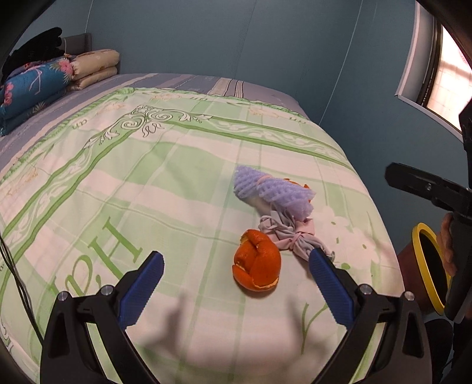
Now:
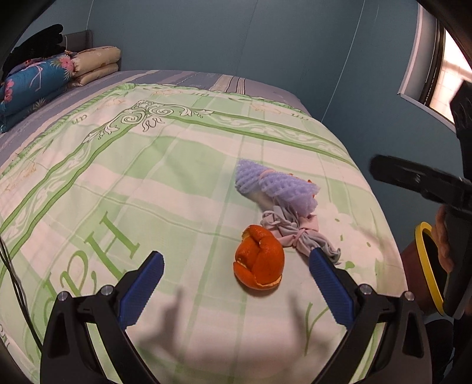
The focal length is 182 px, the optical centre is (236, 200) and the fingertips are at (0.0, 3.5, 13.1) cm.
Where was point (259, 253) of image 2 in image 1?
[257, 257]
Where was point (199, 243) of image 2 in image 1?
[199, 247]
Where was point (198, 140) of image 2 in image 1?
[197, 145]
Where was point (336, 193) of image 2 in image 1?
[333, 197]
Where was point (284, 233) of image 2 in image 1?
[281, 236]
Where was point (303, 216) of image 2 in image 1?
[300, 221]
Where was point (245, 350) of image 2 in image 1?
[245, 349]
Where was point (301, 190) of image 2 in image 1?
[297, 195]
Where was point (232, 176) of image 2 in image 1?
[231, 182]
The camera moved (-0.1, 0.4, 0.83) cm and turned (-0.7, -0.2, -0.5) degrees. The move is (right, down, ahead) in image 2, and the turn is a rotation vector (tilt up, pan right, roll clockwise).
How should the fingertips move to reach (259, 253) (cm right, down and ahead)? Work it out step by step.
In image 1: (257, 257)
Lens distortion: small
Corrected for the turn = (257, 257) rotated by (0.7, 0.2, 0.5) degrees = (257, 255)
Shift in x = 257 - 259 = -2 px, too small to triangulate
Depth by eye ~ 16.0 cm
Right of the camera ~ 2.1 cm
Down from the camera ~ 4.8 cm
From the fingertips = (right, down, depth) - fingertips = (2.1, 4.8, 16.0) - (0.0, 3.5, 13.1) = (2.1, 1.3, 2.9) cm
Between the fingers? no
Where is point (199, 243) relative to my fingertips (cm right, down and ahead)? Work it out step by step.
In image 1: (199, 247)
Lens distortion: small
Corrected for the turn = (199, 247) rotated by (0.7, 0.2, 0.5) degrees = (199, 244)
Shift in y = 244 - 243 = 1 px, too small to triangulate
Depth by eye ~ 19.2 cm
Right of the camera ~ -4.0 cm
Down from the camera ~ 4.7 cm
From the fingertips = (right, down, depth) - fingertips = (-4.0, 4.7, 19.2) - (0.0, 3.5, 13.1) = (-4.0, 1.2, 6.1) cm
Between the fingers? no
